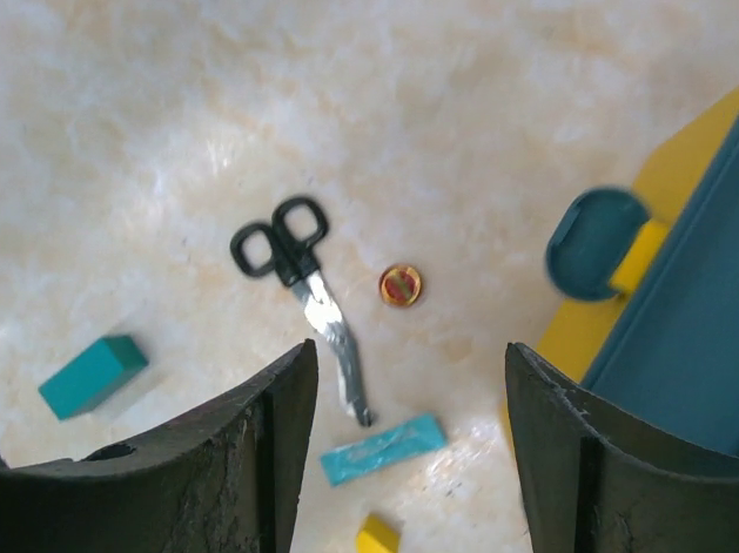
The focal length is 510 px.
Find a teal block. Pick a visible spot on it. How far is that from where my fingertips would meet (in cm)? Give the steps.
Where the fingertips would meet: pixel (410, 355), depth ≈ 14.9 cm
Teal block: pixel (111, 361), depth ≈ 29.4 cm
Forward = object depth - fingertip depth = 29.4 - 14.9 = 14.5 cm
Right of the fingertips ≈ -17.9 cm
Down from the fingertips ≈ 2.4 cm
Straight-line distance = √(forward² + right² + down²) = √(14.5² + (-17.9)² + 2.4²) = 23.2 cm
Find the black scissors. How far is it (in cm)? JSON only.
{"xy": [294, 263], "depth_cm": 31.2}
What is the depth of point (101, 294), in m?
0.32
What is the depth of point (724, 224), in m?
0.20
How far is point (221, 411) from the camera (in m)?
0.09
